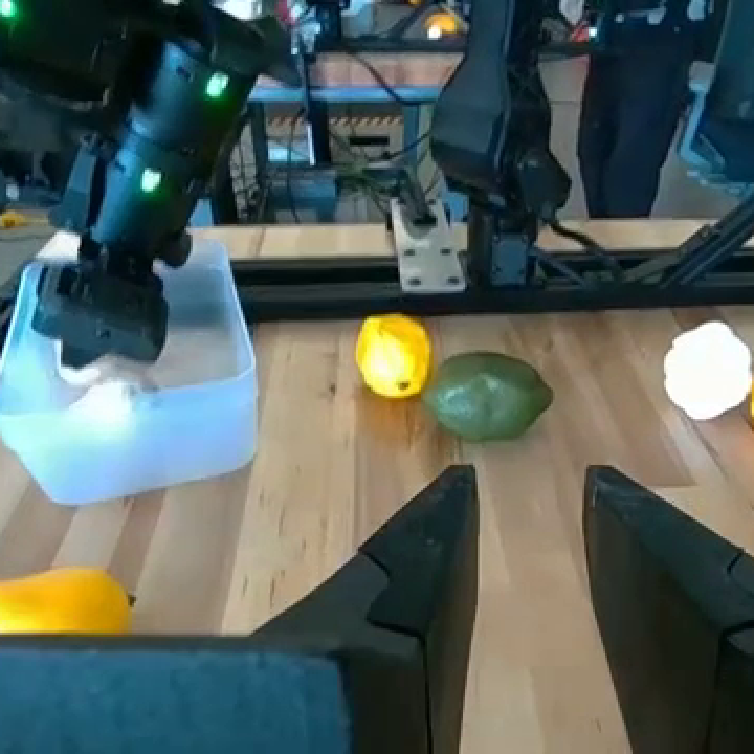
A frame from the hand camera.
**Question:** If we cropped this photo down to only its right half, would the garlic bulb near (706,365) still be in it?
**Answer:** Yes.

**Question:** Is it false or true that the green fruit near (486,394) lies on the side of the garlic bulb near (706,365) opposite the right?
**Answer:** True.

